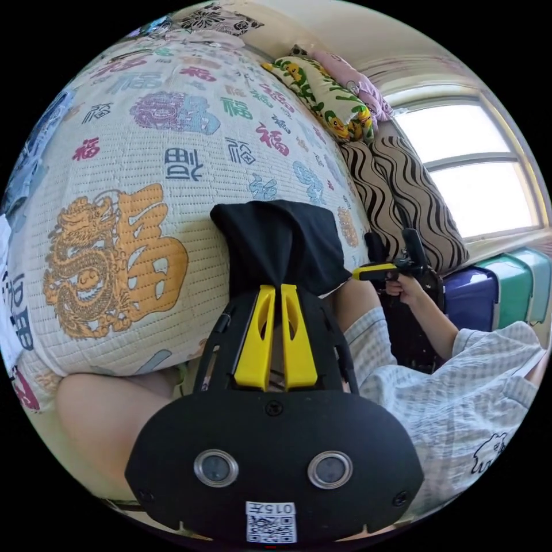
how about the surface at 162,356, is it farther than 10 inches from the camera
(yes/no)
No.
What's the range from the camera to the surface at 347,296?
Approximately 20.6 inches.
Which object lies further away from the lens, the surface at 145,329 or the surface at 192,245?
The surface at 192,245.
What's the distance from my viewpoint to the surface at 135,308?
Approximately 5.6 inches.
